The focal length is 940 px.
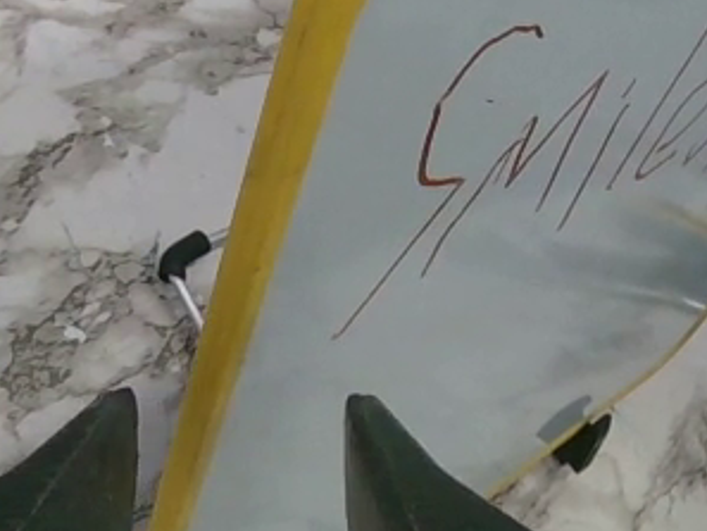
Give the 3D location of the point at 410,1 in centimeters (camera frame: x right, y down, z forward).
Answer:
(0.7, -3.1, 11.3)

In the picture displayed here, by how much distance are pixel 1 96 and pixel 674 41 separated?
265 millimetres

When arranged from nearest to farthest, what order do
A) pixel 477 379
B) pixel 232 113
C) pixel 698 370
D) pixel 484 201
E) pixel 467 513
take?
1. pixel 467 513
2. pixel 484 201
3. pixel 477 379
4. pixel 232 113
5. pixel 698 370

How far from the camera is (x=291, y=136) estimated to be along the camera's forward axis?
0.12 meters

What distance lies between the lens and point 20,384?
0.32m

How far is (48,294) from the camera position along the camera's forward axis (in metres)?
0.34

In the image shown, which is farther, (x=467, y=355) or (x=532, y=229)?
(x=467, y=355)

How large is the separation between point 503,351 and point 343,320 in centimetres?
9.5

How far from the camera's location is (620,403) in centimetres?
49.6

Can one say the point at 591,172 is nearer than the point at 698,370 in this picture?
Yes

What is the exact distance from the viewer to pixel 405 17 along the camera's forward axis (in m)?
0.12

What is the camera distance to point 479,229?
0.18 metres

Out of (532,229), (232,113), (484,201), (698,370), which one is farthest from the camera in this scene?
(698,370)

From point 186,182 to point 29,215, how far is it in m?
0.07

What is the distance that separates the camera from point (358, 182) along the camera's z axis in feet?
0.44

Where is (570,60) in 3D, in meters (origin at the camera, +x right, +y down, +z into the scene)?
(0.035, -0.033, 0.156)

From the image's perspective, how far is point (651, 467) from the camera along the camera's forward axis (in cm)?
49.0

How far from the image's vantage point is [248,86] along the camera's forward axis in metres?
0.43

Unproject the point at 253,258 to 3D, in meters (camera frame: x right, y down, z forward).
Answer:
(-0.014, -0.001, 0.129)

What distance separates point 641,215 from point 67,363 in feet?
0.66

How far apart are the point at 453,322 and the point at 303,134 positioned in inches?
3.78

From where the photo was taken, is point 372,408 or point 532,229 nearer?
point 372,408

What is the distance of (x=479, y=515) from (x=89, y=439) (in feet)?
0.17
